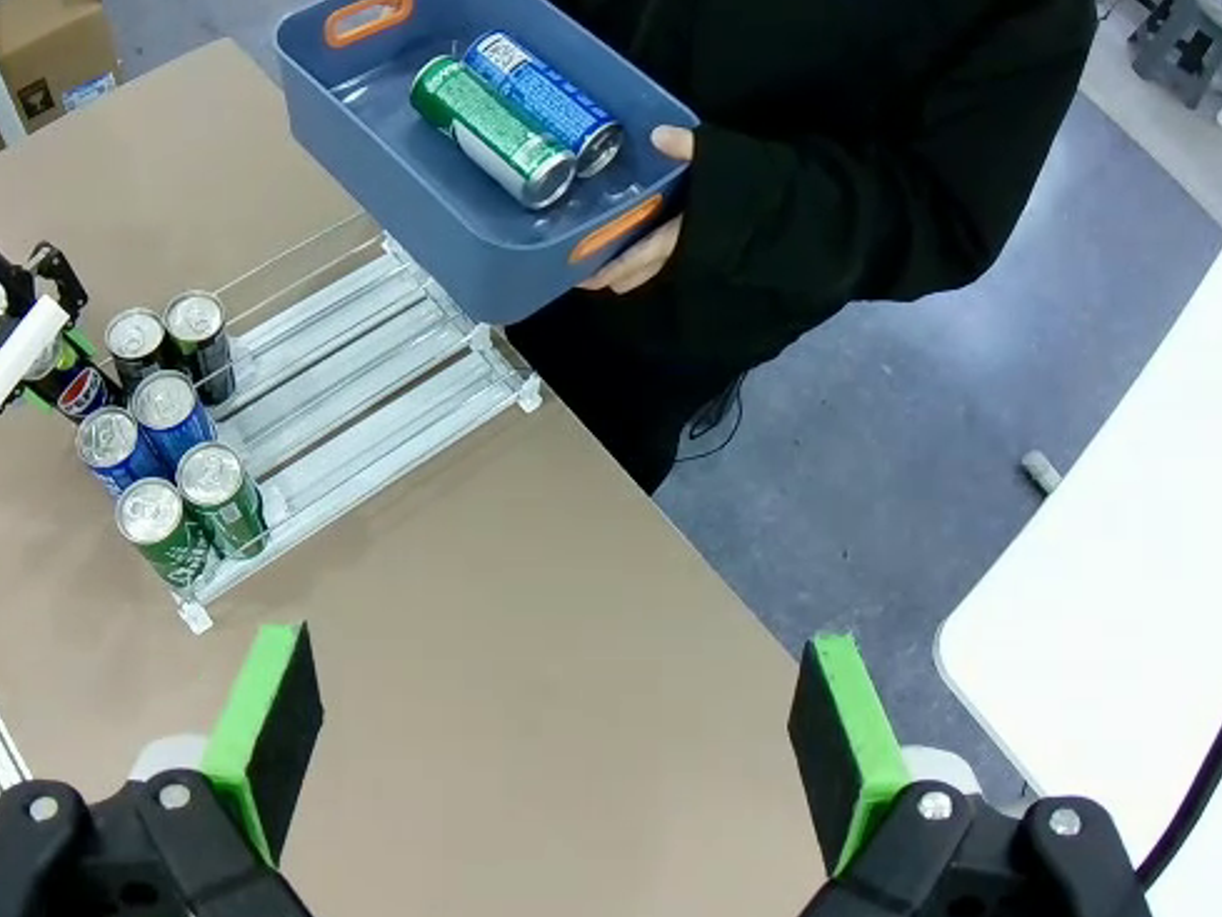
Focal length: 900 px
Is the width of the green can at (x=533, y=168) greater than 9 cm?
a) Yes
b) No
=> b
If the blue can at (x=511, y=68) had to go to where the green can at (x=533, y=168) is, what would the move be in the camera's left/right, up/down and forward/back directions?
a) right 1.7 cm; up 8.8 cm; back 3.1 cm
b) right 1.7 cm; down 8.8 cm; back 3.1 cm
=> b
